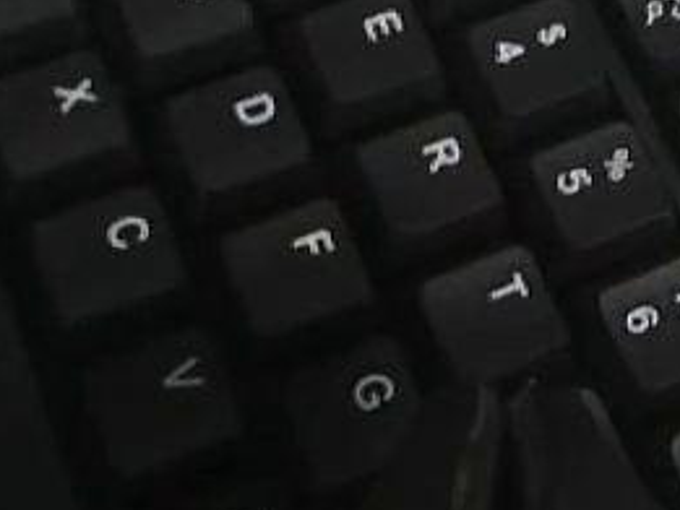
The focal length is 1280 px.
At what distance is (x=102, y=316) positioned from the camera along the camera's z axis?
0.150 m

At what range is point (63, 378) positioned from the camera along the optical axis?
15.1 centimetres

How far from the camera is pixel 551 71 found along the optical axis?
0.519 ft

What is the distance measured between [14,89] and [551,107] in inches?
2.55

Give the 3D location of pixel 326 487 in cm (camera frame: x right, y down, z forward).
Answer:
(-0.1, 2.6, 14.4)

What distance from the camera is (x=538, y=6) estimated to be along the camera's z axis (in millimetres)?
160

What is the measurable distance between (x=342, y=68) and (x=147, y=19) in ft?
0.081

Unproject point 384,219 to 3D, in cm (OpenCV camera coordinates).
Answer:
(0.5, -0.4, 15.3)

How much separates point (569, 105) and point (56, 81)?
0.062m

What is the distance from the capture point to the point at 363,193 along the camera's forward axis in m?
0.155

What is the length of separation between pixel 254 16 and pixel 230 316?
3.8 centimetres

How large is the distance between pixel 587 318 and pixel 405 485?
0.197ft

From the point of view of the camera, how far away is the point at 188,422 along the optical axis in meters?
0.147

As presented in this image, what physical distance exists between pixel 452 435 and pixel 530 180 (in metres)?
0.058

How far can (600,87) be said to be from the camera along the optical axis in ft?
0.518

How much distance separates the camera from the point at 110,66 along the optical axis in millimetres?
162

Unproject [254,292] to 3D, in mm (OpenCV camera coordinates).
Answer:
(-10, 4, 151)

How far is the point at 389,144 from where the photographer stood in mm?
156
